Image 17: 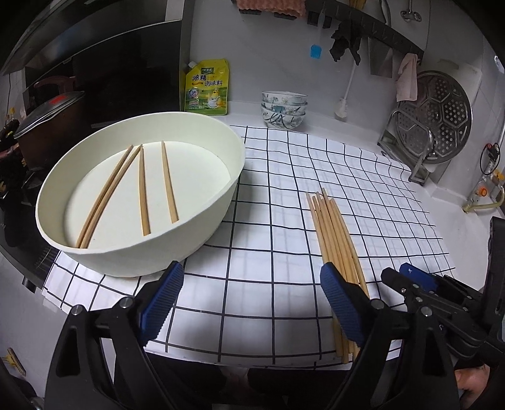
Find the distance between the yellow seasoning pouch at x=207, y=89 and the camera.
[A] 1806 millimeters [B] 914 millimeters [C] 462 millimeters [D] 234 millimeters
[C]
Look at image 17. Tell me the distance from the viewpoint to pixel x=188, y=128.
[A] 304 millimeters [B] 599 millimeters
[A]
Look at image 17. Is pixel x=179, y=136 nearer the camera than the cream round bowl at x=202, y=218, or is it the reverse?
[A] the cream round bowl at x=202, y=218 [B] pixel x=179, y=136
[A]
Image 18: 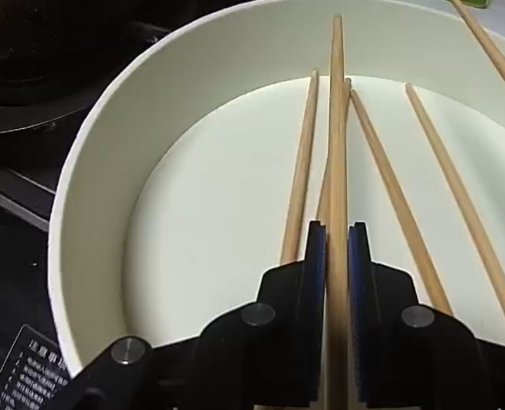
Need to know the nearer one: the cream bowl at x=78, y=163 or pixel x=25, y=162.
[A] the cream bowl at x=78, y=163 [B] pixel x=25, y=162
[A]
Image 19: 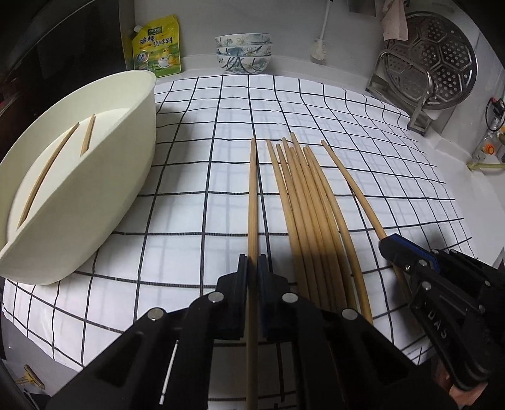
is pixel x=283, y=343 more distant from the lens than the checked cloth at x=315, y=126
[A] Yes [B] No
[B]
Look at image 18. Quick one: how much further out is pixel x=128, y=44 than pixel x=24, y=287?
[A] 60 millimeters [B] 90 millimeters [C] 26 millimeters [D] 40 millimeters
[D]
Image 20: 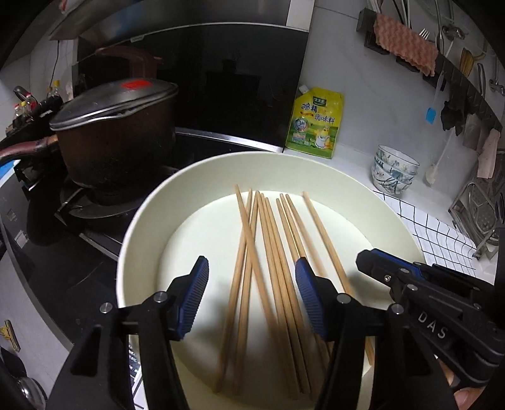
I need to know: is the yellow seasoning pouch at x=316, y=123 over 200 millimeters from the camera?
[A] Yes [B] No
[A]
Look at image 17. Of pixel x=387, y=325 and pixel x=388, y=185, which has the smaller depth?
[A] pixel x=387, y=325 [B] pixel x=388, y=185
[A]
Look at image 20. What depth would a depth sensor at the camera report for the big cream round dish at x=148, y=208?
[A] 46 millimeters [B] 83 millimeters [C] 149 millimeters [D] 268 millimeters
[C]
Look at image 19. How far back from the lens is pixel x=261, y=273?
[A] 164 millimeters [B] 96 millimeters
[B]
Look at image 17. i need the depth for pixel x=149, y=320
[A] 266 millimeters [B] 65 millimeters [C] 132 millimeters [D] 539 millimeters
[B]
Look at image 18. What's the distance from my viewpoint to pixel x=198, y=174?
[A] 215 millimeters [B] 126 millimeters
[A]
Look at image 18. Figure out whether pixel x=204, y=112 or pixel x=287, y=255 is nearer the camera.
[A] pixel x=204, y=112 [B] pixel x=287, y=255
[B]
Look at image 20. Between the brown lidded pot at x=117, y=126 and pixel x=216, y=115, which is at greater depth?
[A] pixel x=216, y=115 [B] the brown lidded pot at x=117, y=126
[A]
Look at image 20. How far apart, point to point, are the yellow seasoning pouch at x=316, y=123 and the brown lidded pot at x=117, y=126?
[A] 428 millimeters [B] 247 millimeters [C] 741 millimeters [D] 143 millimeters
[A]
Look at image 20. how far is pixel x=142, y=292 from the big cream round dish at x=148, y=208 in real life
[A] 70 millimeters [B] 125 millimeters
[A]
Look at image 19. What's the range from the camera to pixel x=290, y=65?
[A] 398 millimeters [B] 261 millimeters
[A]
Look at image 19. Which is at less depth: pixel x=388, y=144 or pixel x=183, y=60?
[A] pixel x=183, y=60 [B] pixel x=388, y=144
[B]
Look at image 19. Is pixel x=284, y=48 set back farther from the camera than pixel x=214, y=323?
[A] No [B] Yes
[B]
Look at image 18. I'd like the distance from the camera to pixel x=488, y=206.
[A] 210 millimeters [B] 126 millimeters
[A]
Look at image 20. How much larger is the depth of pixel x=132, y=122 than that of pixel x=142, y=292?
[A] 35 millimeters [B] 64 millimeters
[A]
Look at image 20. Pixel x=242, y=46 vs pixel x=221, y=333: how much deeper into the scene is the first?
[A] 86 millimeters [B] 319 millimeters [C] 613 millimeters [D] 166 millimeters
[D]
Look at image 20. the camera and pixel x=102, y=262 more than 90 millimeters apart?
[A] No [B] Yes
[B]
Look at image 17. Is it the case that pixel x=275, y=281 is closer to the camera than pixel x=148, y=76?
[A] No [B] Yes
[B]
